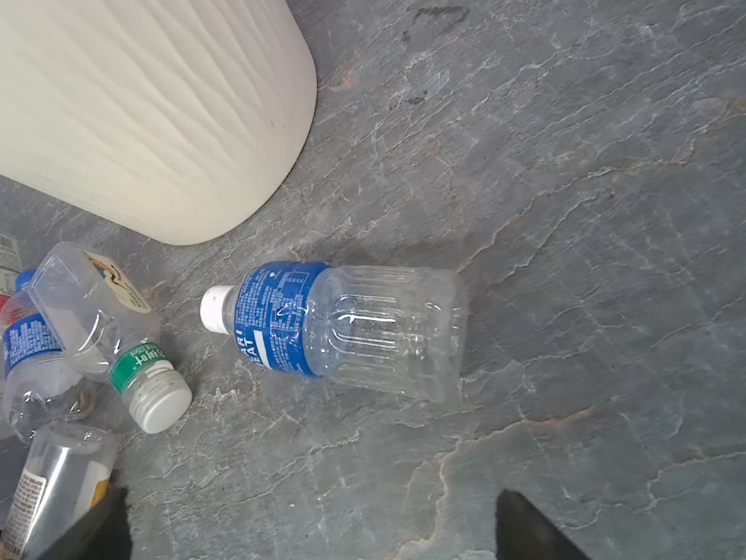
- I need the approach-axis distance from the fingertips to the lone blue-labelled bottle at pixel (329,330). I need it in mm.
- 120 millimetres in the pointing direction.
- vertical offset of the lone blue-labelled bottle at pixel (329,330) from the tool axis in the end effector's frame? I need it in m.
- It's 0.034 metres down in the gripper's frame.
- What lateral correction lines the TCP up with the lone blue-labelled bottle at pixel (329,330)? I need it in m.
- From here, 0.011 metres to the right.
